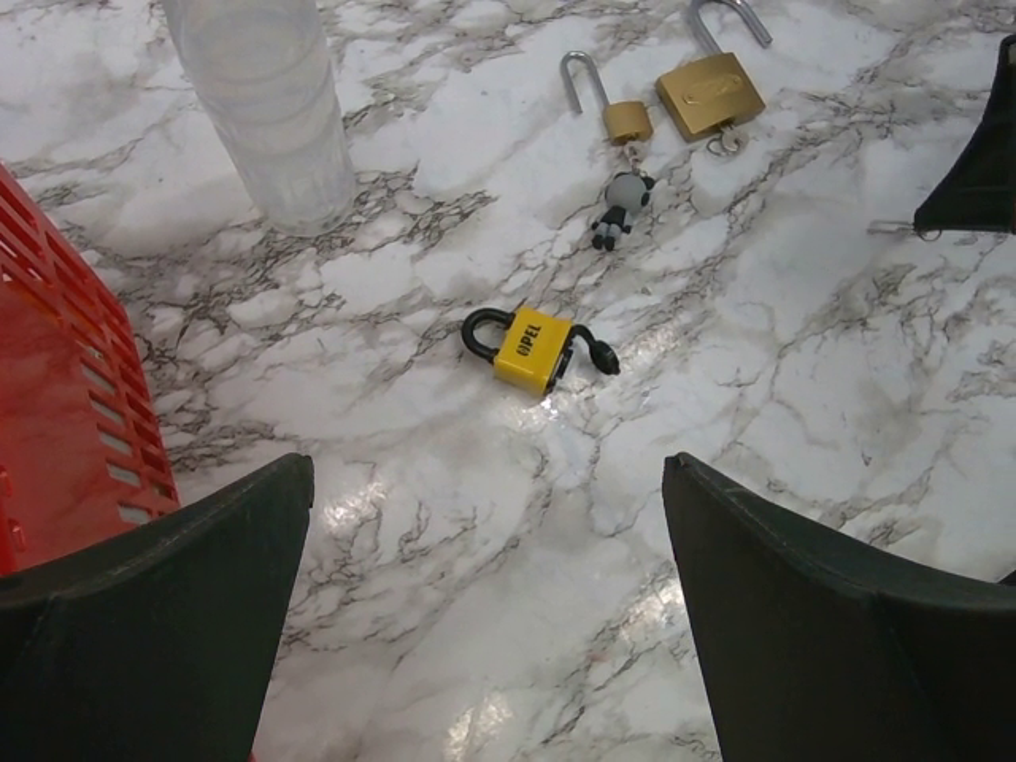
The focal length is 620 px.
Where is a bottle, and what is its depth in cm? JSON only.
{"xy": [256, 62], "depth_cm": 25.6}
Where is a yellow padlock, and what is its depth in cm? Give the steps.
Pixel: (531, 357)
Edge pixels: (526, 390), (551, 316)
Size in pixels = √((551 − 526)² + (390 − 316)²) = 78 px
Actual size ≈ 4.7 cm
Distance from the camera = focal length × actual size / size in pixels = 620 × 4.7 / 78 = 37.4 cm
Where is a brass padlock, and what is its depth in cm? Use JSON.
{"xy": [707, 94], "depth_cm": 44.1}
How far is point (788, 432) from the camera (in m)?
0.406
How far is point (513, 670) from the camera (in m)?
0.351
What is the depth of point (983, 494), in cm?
41.3
